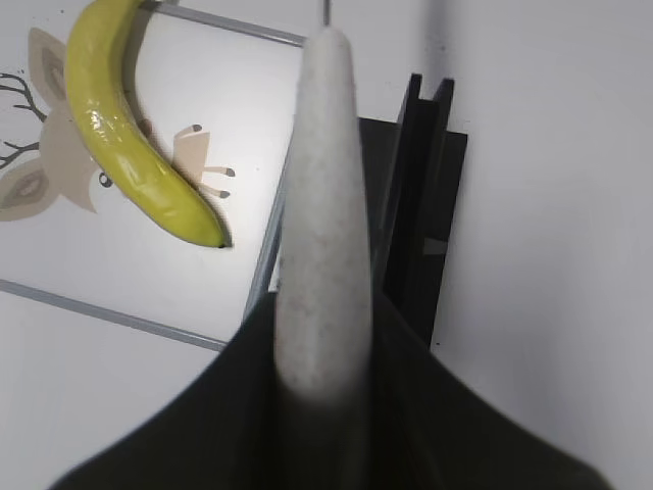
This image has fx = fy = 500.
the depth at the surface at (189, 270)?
About 13.7 in.
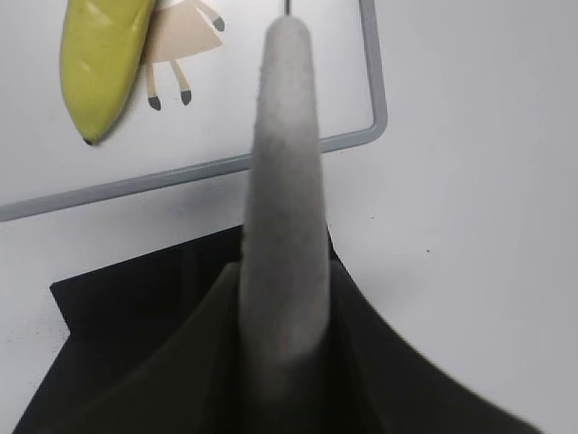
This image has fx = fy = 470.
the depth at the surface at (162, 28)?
About 8.9 in.
